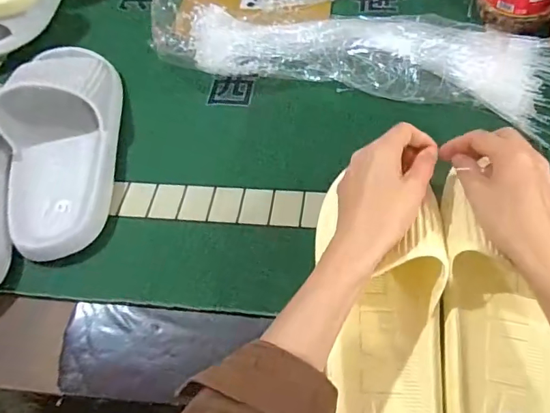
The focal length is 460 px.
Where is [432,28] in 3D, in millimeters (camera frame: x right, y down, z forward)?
(187, -211, 507)

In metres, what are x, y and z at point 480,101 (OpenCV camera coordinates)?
(0.224, -0.114, 0.468)

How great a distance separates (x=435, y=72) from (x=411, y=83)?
0.029 meters

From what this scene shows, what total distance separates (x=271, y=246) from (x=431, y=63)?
272 mm

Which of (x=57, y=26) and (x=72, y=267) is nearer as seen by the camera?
(x=72, y=267)

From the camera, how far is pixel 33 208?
0.484 m

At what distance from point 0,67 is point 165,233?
0.374m

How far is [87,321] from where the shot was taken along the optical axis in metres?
0.449

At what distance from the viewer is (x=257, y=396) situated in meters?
0.294

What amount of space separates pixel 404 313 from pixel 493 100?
252 millimetres

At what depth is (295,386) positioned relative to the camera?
0.976 ft

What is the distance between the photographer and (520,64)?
0.460m

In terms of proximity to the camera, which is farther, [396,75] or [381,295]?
[396,75]

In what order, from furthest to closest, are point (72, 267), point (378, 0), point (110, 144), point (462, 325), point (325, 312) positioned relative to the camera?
point (378, 0) → point (110, 144) → point (72, 267) → point (462, 325) → point (325, 312)

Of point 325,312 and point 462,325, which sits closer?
point 325,312

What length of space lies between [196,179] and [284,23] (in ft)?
0.718

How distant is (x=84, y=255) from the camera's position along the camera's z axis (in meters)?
0.473

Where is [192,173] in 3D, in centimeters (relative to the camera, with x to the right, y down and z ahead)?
(-9.0, -4.1, 53.4)

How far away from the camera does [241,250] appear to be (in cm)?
44.7

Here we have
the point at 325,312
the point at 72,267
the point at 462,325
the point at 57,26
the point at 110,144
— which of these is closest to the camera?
the point at 325,312

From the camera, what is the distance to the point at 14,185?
0.503 metres

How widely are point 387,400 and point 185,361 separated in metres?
0.171

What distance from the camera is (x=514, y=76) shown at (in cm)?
46.0
